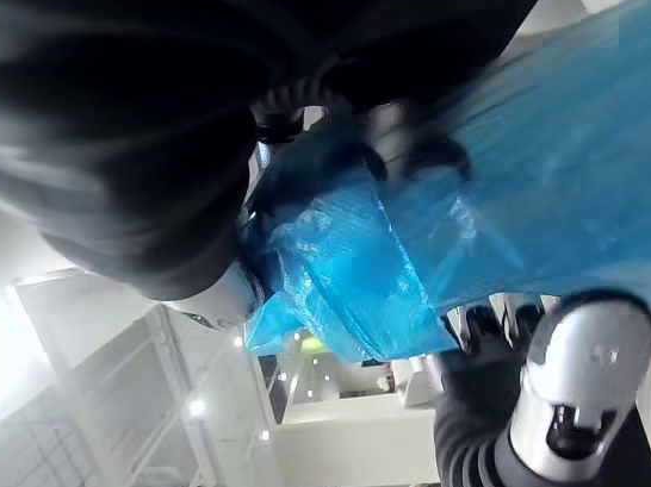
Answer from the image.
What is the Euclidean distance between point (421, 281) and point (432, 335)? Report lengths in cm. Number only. 1.3
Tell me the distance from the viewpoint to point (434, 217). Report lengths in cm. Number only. 8.1
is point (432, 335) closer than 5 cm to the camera No
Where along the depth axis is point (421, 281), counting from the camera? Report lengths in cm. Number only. 8.3
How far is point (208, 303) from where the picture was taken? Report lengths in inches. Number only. 3.6
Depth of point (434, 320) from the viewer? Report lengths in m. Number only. 0.084
